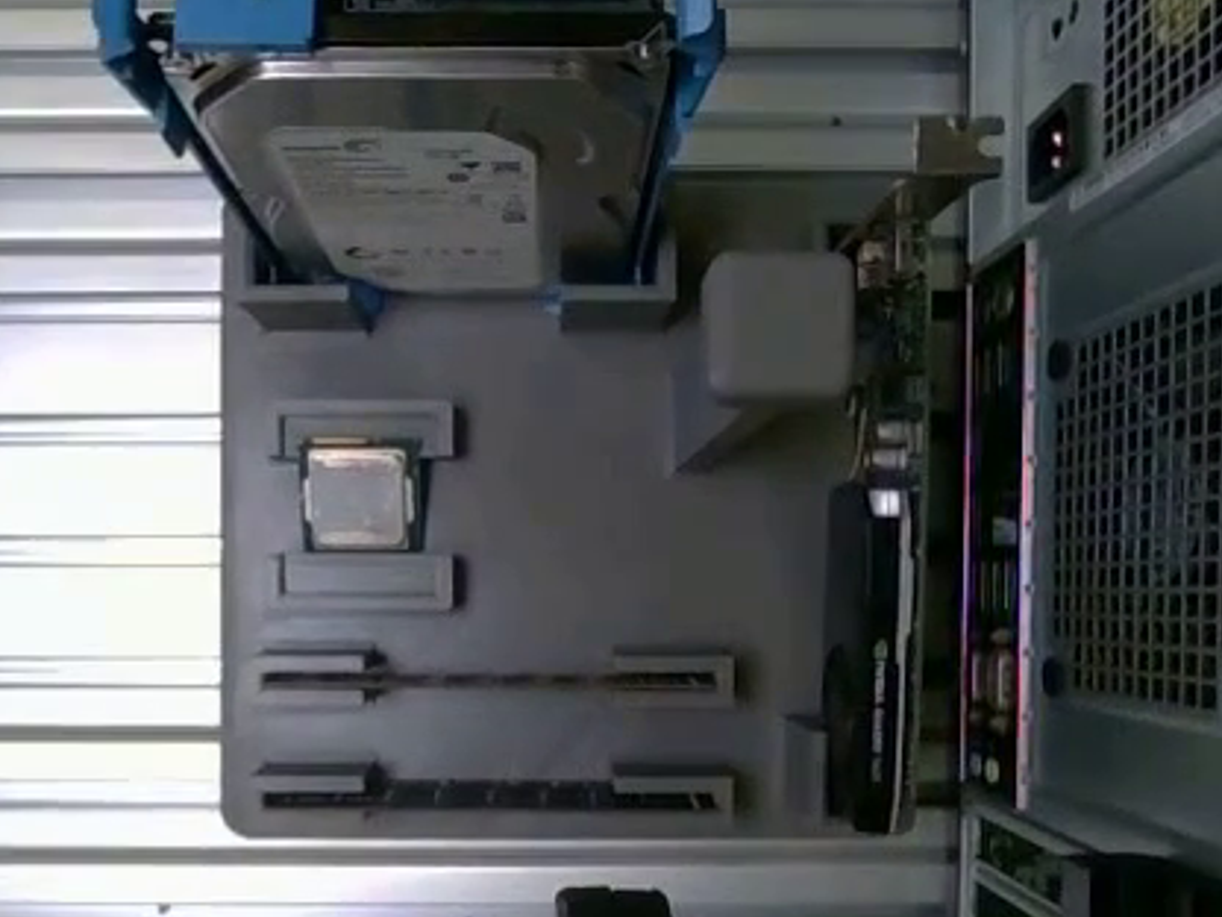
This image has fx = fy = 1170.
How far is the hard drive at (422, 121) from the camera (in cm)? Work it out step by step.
Physical size ≈ 10.9 cm
Endpoints: (156, 114), (682, 128)
Size in the image = √((682 - 156)² + (128 - 114)²) = 526 px
Distance from the camera = focal length · physical size / size in the image = 1170 · 10.9 / 526 = 24.2 cm
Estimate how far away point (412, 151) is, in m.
0.256
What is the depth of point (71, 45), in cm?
37.3
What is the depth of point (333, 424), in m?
0.356
